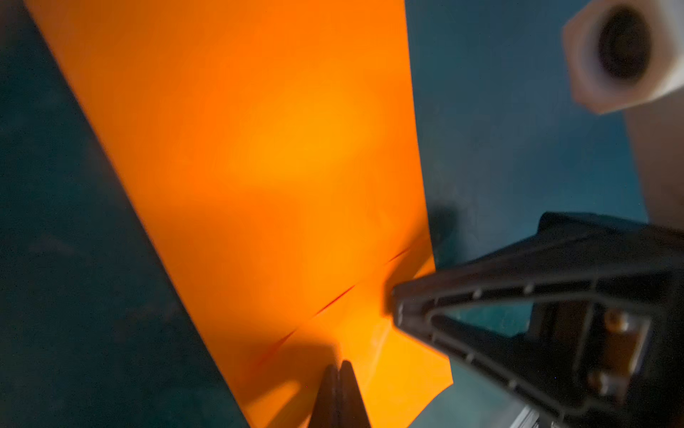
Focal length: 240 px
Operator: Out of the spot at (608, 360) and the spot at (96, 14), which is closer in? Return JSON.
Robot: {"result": "spot at (96, 14)"}
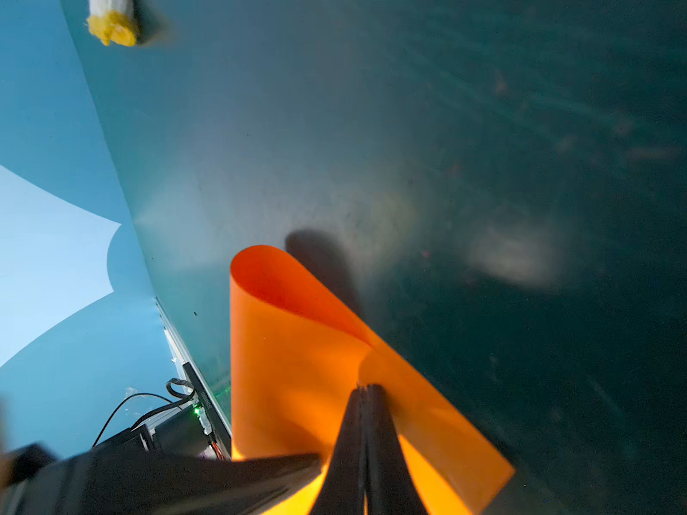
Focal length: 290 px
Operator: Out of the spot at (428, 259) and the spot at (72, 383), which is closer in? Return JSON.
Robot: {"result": "spot at (428, 259)"}
